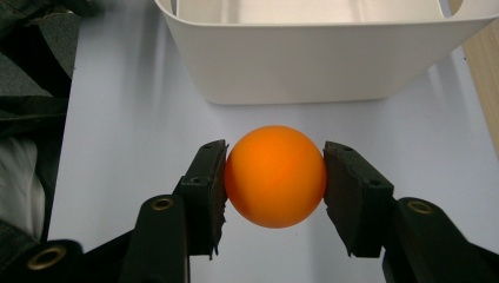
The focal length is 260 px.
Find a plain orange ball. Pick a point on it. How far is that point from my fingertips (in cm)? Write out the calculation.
Where the fingertips would meet: pixel (269, 156), depth ≈ 11.2 cm
Plain orange ball: pixel (274, 165), depth ≈ 7.2 cm
Ahead = object depth − fingertip depth = 7.2 − 11.2 = -4.0 cm
Right of the fingertips ≈ -0.2 cm
Down from the fingertips ≈ 0.0 cm
Distance = √(ahead² + right² + down²) = √((-4.0)² + (-0.2)² + 0.0²) = 4.0 cm
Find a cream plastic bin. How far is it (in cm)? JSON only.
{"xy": [271, 51], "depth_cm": 19.2}
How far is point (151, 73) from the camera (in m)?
0.316
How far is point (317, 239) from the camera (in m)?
0.270
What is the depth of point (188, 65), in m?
0.224
